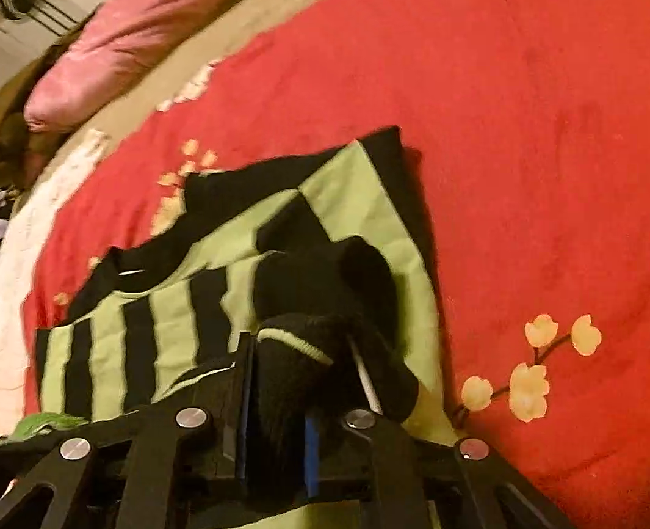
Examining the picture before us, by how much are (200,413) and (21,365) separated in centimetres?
58.5

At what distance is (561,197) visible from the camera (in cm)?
15.4

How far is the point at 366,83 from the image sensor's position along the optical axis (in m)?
0.249

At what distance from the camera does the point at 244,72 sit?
0.340 metres

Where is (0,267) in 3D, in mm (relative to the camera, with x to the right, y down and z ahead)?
(-890, 16, 750)

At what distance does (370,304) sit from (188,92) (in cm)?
37.2

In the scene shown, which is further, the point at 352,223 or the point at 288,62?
the point at 288,62

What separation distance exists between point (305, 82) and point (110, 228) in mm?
270

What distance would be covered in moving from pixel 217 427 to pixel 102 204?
1.441ft

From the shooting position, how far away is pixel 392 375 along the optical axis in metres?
0.098

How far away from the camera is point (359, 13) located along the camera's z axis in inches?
11.32

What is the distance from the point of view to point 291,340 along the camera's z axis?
0.095 meters

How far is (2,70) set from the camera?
1.917 metres

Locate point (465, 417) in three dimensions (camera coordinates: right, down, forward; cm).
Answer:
(6.3, 6.6, 14.5)

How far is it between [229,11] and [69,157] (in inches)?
19.59

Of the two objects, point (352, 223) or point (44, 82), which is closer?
point (352, 223)

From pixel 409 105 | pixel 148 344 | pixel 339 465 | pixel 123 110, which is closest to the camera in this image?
pixel 339 465

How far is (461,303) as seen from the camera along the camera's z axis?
166 mm

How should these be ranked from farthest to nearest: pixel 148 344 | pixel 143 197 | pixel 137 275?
pixel 143 197 > pixel 137 275 > pixel 148 344

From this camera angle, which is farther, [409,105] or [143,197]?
[143,197]

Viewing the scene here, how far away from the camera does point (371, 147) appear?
0.650 ft

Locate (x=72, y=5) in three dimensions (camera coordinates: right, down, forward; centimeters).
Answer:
(-190.1, -206.3, 190.5)

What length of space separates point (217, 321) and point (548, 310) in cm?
17.9
